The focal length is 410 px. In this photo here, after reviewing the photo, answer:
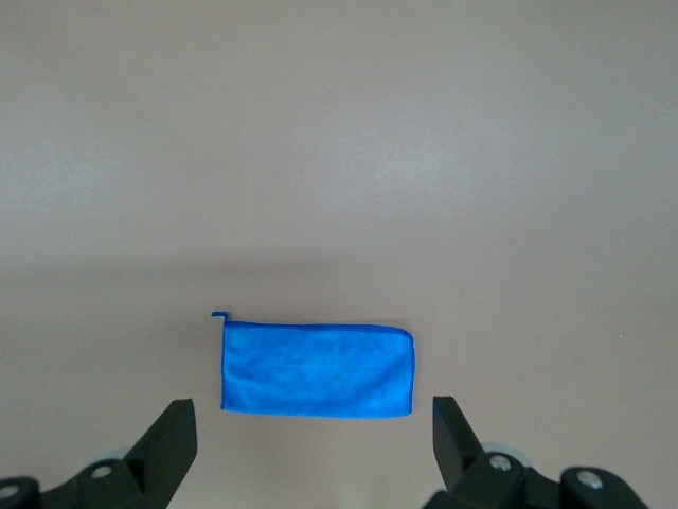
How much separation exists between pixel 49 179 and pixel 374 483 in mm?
698

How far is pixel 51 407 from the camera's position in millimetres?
658

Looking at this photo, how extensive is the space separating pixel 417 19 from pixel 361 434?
0.630 metres

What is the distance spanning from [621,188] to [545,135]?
13.9 cm

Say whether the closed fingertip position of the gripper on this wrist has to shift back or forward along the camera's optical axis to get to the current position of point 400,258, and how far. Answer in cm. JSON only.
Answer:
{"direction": "forward", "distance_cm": 45.4}

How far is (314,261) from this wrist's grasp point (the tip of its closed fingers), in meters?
0.462

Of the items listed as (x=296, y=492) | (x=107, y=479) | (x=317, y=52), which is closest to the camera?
(x=107, y=479)

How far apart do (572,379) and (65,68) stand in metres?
0.896

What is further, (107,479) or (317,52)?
(317,52)

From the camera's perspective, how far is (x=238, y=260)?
0.624m

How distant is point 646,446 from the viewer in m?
0.650

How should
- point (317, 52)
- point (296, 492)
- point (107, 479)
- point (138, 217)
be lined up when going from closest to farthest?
1. point (107, 479)
2. point (317, 52)
3. point (138, 217)
4. point (296, 492)

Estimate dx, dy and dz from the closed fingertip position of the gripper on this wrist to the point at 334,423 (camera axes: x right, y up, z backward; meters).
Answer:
(-0.001, -0.210, -0.494)

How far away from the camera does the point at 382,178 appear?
0.603 m

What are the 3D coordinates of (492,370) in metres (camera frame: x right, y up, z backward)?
(0.236, -0.179, -0.639)

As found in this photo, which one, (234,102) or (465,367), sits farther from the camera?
(465,367)

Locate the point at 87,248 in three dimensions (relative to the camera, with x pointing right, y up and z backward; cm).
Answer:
(-39.1, 1.2, -62.5)

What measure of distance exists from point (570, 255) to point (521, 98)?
24.2cm

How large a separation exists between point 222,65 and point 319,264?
320 mm

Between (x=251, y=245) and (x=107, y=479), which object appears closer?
(x=107, y=479)

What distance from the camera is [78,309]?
638mm

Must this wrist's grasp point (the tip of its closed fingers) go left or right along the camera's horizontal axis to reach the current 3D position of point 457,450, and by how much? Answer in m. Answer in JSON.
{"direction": "right", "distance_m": 0.044}

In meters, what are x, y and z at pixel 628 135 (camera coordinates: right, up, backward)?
(0.414, 0.174, -0.586)

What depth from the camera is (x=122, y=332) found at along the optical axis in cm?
64.2

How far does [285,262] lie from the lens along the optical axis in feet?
2.045

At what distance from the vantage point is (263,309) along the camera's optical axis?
0.634 m

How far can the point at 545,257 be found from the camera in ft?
2.010
